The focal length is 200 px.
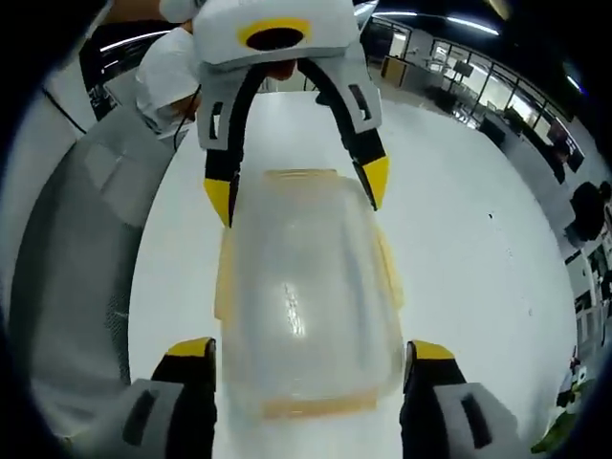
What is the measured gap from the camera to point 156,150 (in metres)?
0.268

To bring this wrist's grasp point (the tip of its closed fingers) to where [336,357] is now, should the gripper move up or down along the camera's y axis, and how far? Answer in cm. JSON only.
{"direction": "down", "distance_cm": 4.0}

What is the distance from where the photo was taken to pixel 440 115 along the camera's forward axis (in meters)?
0.532

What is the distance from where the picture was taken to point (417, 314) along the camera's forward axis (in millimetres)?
182

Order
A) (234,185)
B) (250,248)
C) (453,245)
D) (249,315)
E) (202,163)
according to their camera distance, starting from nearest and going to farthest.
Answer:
(234,185)
(249,315)
(250,248)
(453,245)
(202,163)

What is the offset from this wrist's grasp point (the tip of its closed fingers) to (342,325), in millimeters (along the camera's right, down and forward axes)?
(20, 16, 36)

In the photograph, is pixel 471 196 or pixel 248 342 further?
pixel 471 196

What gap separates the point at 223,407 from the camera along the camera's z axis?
12.4 cm

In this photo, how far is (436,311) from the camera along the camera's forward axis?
0.601ft

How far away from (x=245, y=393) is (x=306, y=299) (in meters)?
0.103

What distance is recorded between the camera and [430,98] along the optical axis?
3132mm

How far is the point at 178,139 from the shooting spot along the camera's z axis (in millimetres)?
543

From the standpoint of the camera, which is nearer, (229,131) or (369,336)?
(229,131)

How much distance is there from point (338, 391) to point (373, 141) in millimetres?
195

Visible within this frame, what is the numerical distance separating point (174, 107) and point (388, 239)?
0.786 meters

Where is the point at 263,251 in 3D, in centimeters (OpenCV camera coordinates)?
(-4.3, 0.7, 19.4)

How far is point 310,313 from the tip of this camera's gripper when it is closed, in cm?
4.1

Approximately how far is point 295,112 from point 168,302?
1.408ft

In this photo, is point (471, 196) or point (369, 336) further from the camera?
point (471, 196)

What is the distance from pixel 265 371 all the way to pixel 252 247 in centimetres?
11.9

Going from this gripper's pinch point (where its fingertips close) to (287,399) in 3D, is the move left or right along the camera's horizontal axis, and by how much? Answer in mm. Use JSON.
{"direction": "left", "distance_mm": 27}

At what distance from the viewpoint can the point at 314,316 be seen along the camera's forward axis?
16.6 cm

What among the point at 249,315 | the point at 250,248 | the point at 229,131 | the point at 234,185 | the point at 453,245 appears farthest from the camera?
the point at 453,245

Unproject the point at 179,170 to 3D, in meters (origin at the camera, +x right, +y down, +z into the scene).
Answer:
(-0.211, -0.121, 0.270)

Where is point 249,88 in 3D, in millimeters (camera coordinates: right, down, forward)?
(-37, -99, 96)

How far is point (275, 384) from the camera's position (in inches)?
5.34

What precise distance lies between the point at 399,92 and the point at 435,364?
14.769ft
